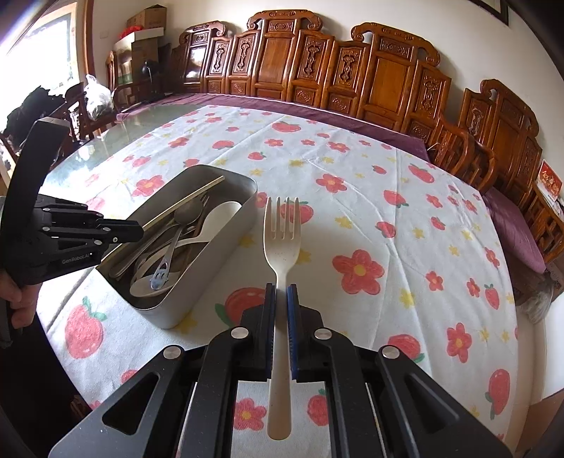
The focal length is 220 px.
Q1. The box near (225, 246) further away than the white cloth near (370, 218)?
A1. No

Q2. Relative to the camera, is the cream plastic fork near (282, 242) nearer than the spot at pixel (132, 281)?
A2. Yes

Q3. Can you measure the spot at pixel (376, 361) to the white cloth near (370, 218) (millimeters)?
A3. My estimate is 288 mm.

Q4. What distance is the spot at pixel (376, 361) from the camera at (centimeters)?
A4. 6.5 cm.

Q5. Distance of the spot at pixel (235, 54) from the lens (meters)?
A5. 1.083 m from the camera.

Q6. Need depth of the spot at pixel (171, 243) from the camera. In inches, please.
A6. It's 9.2 in away.

